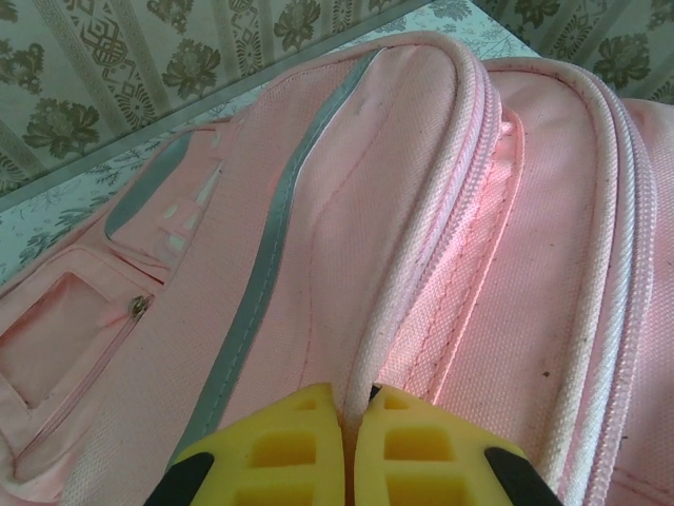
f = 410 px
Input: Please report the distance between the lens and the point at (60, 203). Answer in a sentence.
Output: The point at (60, 203) is at a depth of 0.387 meters.
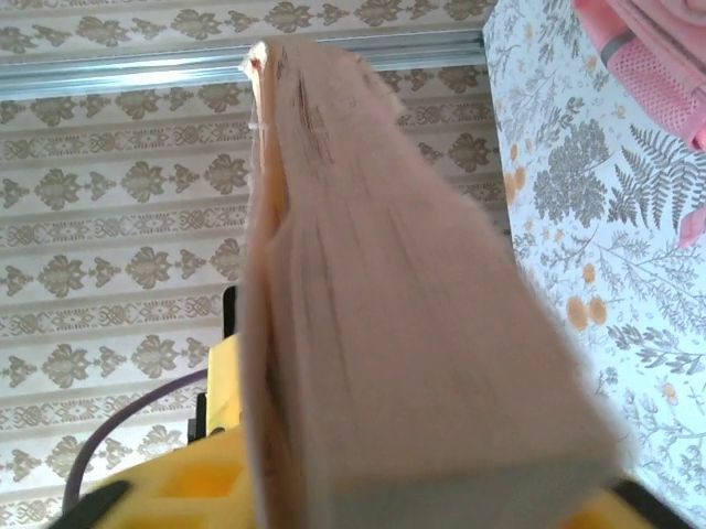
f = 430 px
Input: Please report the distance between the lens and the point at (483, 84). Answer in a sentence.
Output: The point at (483, 84) is at a depth of 0.736 meters.
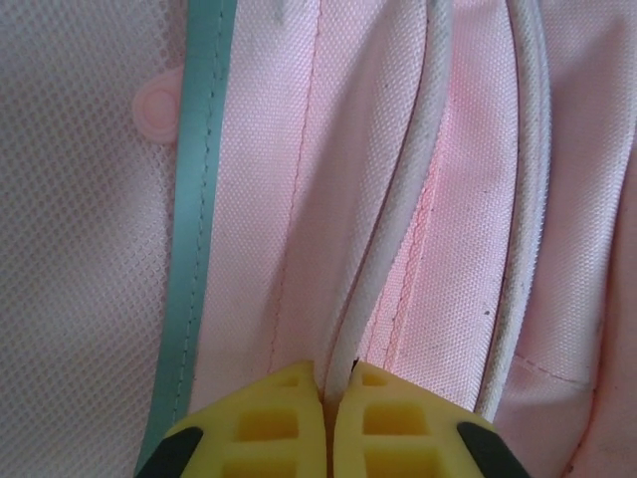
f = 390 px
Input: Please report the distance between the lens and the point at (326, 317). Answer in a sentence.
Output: The point at (326, 317) is at a depth of 0.084 meters.
